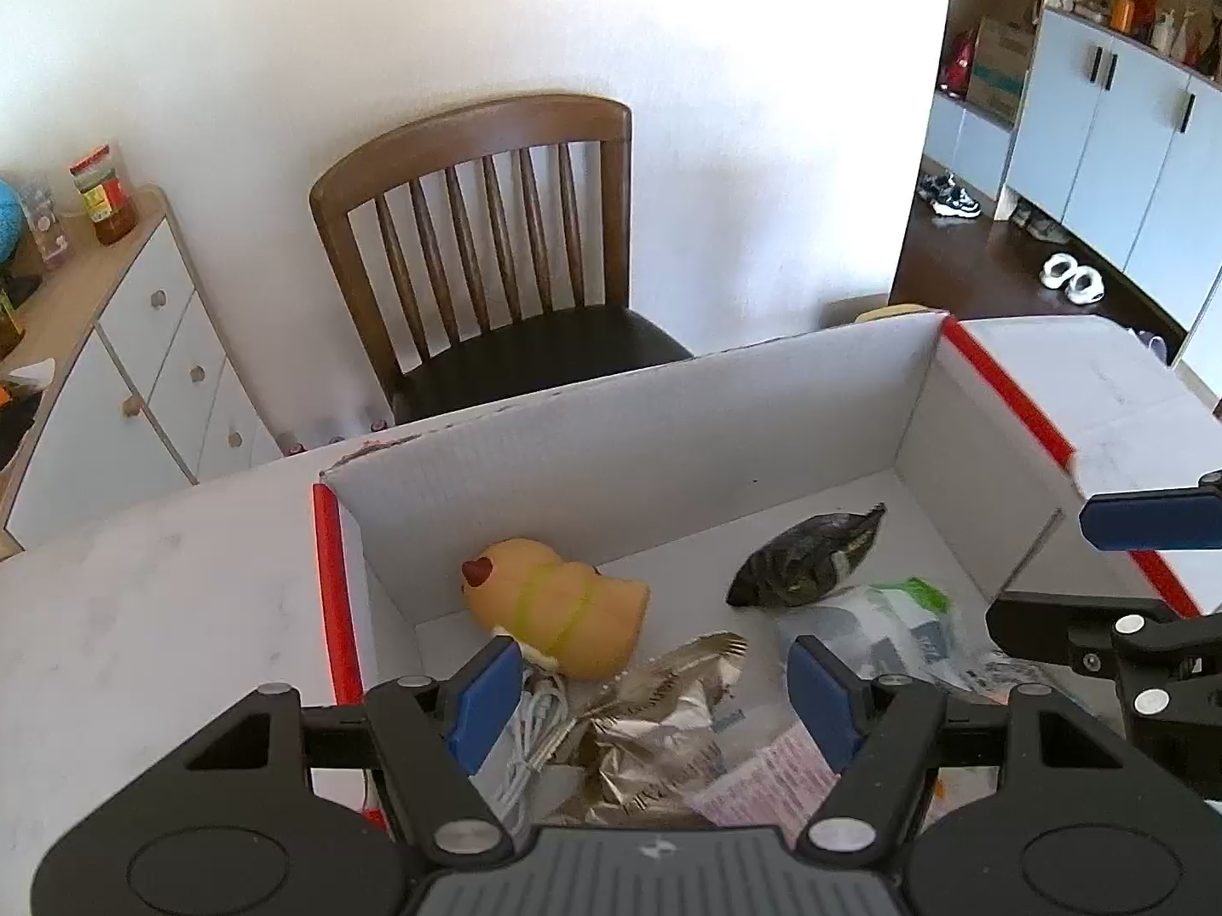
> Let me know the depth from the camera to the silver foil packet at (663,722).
I'd estimate 21.0 cm.
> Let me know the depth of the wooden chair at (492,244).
I'd estimate 86.8 cm.
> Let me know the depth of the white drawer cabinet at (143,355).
I'd estimate 56.9 cm.
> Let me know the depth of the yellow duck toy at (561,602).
I'd estimate 24.0 cm.
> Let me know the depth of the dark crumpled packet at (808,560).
I'd estimate 24.2 cm.
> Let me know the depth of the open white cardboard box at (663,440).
I'd estimate 25.7 cm.
